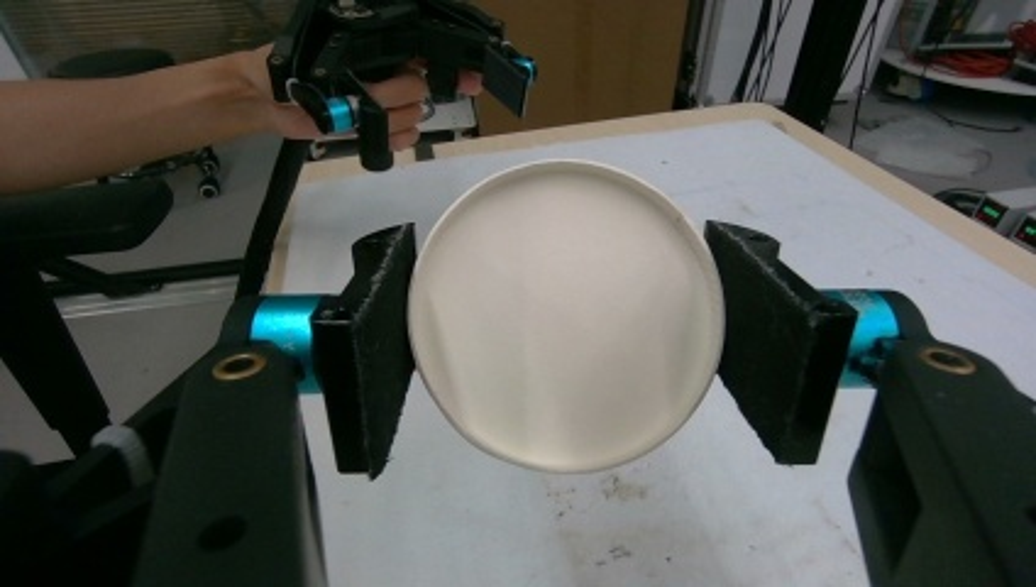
Camera-to-top plate range?
9.1 cm.
Not the length, the width: how wide is the top plate?
5.3 cm.
